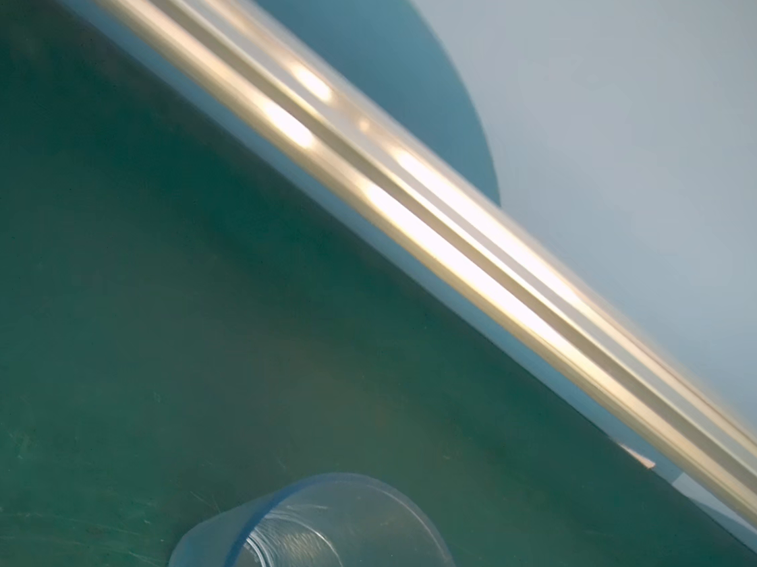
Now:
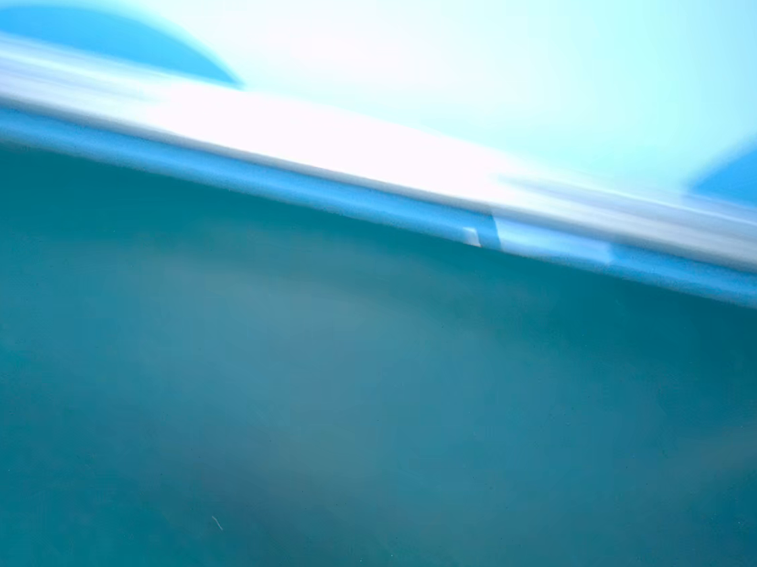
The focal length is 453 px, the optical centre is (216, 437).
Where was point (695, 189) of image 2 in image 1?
out of view
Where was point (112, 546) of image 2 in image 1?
out of view
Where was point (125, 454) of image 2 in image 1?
out of view
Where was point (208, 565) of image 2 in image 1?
out of view
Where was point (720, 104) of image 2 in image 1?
out of view
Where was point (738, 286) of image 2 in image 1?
out of view
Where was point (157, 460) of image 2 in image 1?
out of view
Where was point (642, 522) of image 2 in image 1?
out of view
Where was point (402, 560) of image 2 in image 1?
out of view
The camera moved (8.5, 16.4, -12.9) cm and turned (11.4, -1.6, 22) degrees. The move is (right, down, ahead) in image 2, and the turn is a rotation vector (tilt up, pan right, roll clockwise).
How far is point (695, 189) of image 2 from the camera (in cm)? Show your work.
Match in image 1: out of view, so can't triangulate
Depth ≈ 42.5 cm
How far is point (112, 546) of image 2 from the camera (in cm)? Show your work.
Match in image 1: out of view, so can't triangulate
Depth ≈ 31.0 cm
